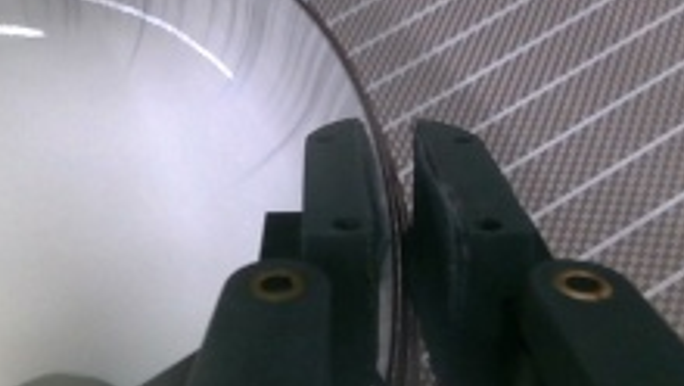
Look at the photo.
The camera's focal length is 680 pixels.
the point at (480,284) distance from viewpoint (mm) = 78
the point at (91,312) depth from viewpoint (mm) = 161
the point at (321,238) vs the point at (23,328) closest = point at (321,238)
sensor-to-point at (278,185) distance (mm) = 154
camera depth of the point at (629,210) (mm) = 147
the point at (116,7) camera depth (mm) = 168
